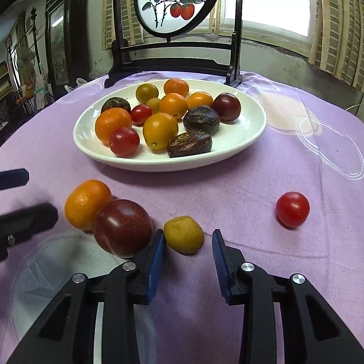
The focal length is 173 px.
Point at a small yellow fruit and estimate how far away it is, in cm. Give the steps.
Location: (184, 234)
Edge pixels: (166, 241), (202, 230)
Size in pixels = sqrt((202 - 166)^2 + (241 - 230)^2) = 38 px
Physical size ≈ 2.5 cm
Depth = focal length * physical size / size in pixels = 173 * 2.5 / 38 = 11.4 cm
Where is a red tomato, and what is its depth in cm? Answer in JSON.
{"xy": [292, 209], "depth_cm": 11.9}
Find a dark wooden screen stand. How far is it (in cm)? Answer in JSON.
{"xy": [172, 60], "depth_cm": 34.8}
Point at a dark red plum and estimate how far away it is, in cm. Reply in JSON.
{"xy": [122, 227], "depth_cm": 9.4}
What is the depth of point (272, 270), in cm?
10.9
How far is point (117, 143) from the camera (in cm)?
15.4
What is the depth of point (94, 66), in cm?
106.9
